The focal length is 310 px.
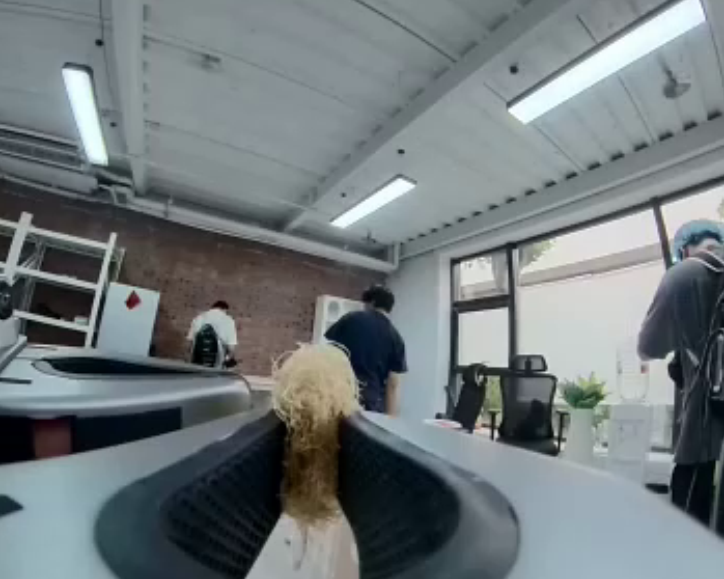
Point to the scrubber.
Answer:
[312,420]

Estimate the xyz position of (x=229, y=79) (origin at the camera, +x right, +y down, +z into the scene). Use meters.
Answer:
(-0.911, -1.484, 1.795)

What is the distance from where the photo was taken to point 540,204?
3067 millimetres

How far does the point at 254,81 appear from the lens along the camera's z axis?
1.830 meters

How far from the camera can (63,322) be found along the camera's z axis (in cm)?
219.5

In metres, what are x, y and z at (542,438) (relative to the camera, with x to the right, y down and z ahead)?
(1.580, 1.301, 2.477)

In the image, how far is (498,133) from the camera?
2.308 m

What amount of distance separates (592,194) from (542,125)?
101.0 cm

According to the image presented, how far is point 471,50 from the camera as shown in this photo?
155.0 centimetres

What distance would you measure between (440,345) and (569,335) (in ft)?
5.232

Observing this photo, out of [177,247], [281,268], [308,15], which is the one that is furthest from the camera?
[281,268]

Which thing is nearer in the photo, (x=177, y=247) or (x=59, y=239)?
(x=59, y=239)

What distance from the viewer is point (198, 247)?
11.812 ft

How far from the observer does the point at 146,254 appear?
3.219m

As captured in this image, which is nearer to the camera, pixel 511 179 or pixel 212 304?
pixel 511 179

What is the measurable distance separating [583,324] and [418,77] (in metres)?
2.818

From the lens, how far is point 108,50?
135.6cm

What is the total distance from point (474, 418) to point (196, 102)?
3.107 meters
